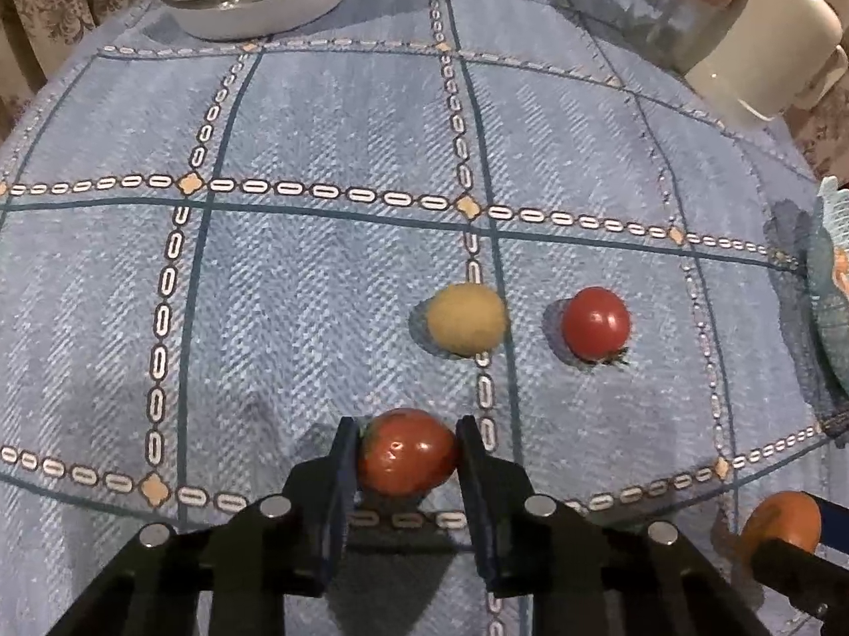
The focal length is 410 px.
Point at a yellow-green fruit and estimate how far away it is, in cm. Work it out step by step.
Position in the image: (464, 316)
Edges: (429, 332), (503, 305)
Size in the image = √((503 − 429)² + (332 − 305)²) = 79 px
Physical size ≈ 2.8 cm
Distance from the camera = focal length × physical size ÷ size in the image = 410 × 2.8 ÷ 79 = 14.5 cm
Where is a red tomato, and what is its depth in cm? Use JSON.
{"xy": [594, 319], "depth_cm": 14.6}
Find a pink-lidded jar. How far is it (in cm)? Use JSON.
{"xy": [664, 24], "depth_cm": 25.2}
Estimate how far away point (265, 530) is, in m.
0.07
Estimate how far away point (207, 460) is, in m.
0.13
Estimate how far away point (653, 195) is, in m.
0.20
